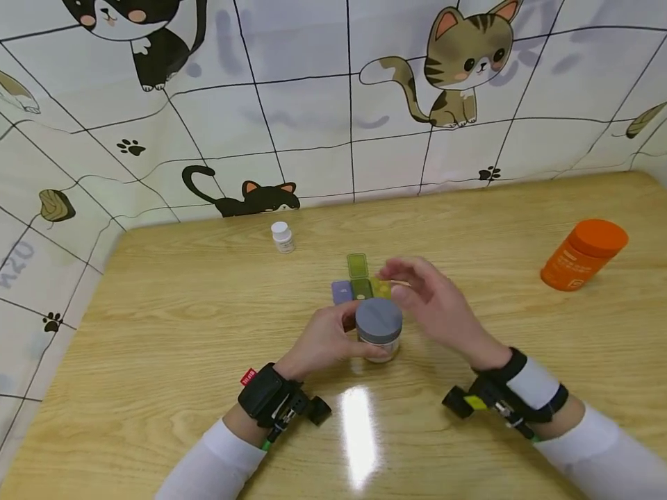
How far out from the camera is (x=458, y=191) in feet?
2.065

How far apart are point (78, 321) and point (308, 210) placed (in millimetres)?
449

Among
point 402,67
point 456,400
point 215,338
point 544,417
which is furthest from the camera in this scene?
point 215,338

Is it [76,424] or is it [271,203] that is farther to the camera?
[271,203]

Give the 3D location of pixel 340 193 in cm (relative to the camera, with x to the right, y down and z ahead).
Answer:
(1.2, -11.7, 61.4)

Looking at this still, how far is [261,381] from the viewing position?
34.3 cm

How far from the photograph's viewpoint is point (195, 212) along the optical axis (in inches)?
25.45

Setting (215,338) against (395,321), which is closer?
(395,321)

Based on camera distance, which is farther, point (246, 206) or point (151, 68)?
point (246, 206)

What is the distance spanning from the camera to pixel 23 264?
1.421 feet

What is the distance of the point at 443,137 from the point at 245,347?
46.0 centimetres

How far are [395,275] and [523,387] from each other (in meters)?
0.160

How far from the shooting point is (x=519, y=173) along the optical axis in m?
0.585

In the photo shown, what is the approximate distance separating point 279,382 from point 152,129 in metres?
0.401

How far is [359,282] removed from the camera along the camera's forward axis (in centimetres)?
50.3

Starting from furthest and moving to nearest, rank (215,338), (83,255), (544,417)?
1. (83,255)
2. (215,338)
3. (544,417)

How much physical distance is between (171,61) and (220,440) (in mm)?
457

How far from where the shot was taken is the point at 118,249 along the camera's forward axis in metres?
0.613

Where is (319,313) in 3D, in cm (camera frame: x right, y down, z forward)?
(-1.7, 8.3, 39.0)

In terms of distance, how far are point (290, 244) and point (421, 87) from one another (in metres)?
0.317

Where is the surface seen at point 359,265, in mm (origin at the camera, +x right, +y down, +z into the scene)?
(39, 27, 505)

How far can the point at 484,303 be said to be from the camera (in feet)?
1.574

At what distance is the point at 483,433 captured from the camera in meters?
0.374
